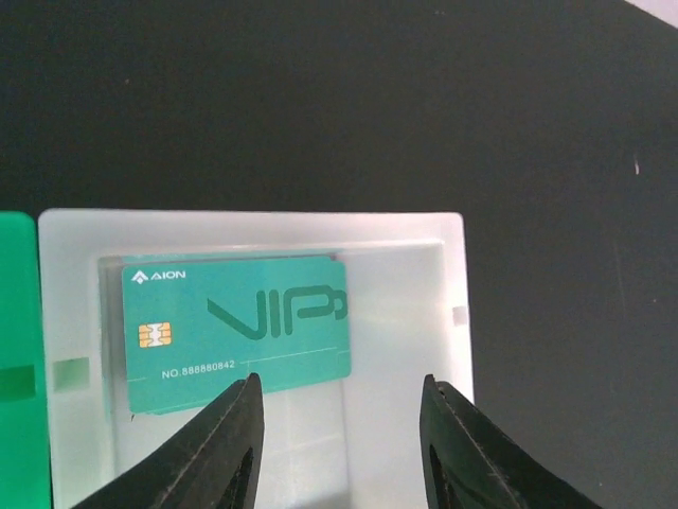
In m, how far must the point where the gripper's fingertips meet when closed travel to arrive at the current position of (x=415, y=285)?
0.066

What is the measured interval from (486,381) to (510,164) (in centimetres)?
13.7

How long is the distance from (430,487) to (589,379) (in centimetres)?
26.7

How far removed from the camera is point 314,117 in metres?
0.204

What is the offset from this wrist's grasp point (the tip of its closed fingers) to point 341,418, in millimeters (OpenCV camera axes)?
(0, 45, 106)

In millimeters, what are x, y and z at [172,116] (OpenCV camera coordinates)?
(-71, -59, 174)

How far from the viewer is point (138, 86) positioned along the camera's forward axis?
168 mm

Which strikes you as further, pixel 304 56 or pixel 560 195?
pixel 560 195

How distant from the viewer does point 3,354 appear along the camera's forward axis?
0.275ft

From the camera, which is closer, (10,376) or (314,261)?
(10,376)

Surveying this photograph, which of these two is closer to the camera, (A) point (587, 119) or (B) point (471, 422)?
(B) point (471, 422)

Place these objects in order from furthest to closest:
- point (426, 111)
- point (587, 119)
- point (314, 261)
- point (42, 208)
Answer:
1. point (587, 119)
2. point (426, 111)
3. point (314, 261)
4. point (42, 208)

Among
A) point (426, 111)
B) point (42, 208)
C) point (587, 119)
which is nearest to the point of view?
point (42, 208)

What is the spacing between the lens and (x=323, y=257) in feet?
0.623

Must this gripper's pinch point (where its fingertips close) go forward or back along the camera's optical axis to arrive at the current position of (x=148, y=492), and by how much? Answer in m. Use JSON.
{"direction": "back", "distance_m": 0.044}

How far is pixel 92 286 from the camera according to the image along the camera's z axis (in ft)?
0.300

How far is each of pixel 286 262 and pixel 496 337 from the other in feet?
0.485

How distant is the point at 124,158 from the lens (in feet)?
0.541

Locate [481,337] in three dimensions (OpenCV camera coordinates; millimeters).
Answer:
(85, 48, 249)

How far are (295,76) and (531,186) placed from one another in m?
0.172

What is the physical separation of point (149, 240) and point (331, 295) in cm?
10.3

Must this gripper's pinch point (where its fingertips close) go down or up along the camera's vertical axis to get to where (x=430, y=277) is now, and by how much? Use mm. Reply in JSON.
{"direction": "up", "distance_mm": 26}

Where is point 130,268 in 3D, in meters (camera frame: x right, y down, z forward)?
(-0.076, 0.004, 0.151)

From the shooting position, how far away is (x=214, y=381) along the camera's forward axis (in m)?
0.164

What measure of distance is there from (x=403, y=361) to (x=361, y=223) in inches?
2.51

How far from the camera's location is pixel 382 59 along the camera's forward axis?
0.740 ft

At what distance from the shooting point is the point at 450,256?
0.462 ft
